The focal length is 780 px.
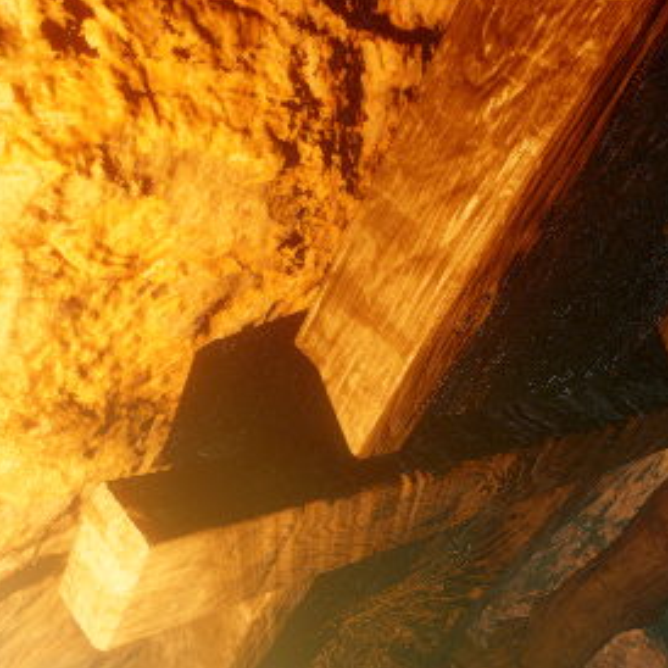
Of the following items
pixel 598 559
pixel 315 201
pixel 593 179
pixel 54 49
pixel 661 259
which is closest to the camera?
pixel 54 49

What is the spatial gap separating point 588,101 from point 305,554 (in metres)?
0.92

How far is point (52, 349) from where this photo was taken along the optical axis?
1.32 m

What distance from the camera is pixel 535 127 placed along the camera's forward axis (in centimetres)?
134

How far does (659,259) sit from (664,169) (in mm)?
545

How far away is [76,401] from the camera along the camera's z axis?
4.75 ft

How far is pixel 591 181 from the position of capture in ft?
8.35

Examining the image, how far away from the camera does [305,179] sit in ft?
4.63

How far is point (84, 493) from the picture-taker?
1656 millimetres

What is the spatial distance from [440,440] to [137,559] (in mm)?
910

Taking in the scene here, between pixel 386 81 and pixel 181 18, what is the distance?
1.43 feet

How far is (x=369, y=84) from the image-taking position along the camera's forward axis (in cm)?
142

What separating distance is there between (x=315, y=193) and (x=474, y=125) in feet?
0.91

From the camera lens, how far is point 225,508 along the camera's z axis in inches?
51.2

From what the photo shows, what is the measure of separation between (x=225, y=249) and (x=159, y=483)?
1.40 ft

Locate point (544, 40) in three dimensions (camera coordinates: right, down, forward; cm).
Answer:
(30, -41, 133)

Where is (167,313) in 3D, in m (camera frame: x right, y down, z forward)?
(-0.31, -0.03, 1.45)

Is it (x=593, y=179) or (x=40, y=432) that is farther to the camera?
(x=593, y=179)

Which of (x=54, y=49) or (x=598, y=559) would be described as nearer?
(x=54, y=49)

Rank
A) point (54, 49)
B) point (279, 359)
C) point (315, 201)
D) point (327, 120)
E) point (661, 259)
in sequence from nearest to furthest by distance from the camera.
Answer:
1. point (54, 49)
2. point (327, 120)
3. point (315, 201)
4. point (279, 359)
5. point (661, 259)

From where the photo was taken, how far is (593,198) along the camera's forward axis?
2697 millimetres

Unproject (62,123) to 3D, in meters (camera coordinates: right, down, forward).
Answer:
(-0.36, -0.26, 1.07)

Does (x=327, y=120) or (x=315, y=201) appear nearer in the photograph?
(x=327, y=120)
